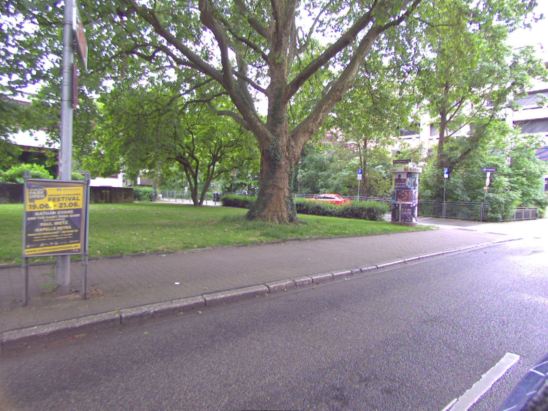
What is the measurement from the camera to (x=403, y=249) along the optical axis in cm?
994

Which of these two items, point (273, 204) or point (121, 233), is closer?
point (121, 233)

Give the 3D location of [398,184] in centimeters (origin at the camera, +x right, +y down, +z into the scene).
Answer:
(601, -100, 1660)

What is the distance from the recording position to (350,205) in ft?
70.9

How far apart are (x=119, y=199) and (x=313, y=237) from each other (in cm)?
2035

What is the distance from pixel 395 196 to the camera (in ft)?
55.1

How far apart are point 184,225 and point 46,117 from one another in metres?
7.88

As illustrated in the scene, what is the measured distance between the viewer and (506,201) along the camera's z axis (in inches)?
897

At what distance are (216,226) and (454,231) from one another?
1098 cm

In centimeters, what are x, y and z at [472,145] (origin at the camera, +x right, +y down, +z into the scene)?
(1357, -399, 2355)

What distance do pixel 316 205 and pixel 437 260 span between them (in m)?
14.5

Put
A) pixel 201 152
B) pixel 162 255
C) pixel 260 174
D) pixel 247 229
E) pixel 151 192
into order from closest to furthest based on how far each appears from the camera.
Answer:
pixel 162 255 < pixel 247 229 < pixel 260 174 < pixel 201 152 < pixel 151 192

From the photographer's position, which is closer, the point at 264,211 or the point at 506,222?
the point at 264,211

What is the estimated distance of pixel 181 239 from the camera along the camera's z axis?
8697 mm

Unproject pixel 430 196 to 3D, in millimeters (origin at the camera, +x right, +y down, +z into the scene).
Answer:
(11546, -656, 25415)

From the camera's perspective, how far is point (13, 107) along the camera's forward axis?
1087cm

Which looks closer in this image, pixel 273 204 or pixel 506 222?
pixel 273 204

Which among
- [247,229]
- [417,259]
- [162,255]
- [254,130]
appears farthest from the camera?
[254,130]

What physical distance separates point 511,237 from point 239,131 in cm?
1821

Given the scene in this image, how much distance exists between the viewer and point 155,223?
1202 centimetres

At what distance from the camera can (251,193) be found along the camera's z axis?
13083mm

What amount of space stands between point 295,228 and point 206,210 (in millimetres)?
10183

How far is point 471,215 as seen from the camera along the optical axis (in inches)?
1030
